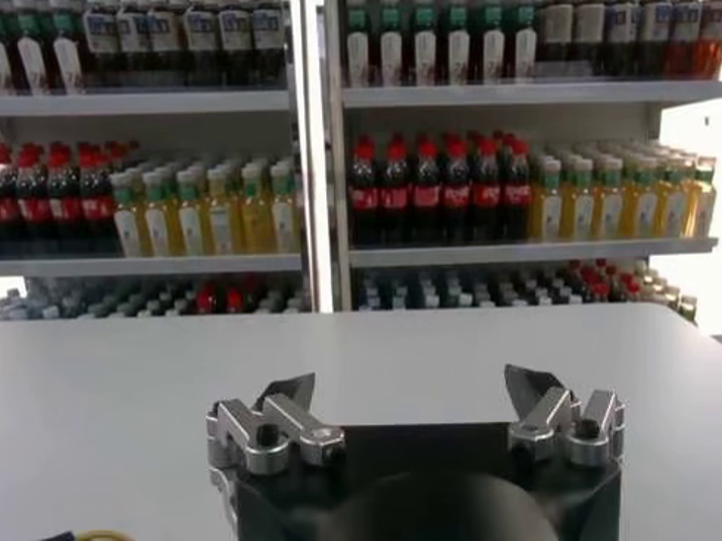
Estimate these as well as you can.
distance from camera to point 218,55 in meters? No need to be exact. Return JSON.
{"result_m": 1.11}

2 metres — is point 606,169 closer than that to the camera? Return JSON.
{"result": true}

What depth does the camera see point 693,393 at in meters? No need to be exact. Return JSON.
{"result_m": 0.41}

